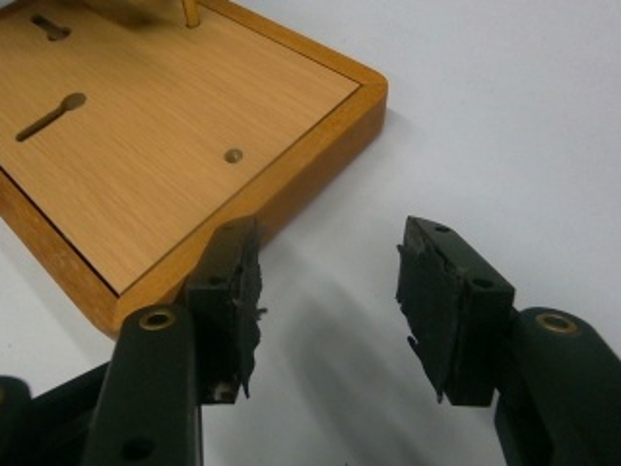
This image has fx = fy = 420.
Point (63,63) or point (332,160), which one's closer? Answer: Point (332,160) sits closer.
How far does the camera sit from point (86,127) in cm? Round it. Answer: 14 cm.
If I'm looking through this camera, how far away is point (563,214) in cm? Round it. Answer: Roughly 14 cm.
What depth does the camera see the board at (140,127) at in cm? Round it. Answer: Somewhere near 14 cm.
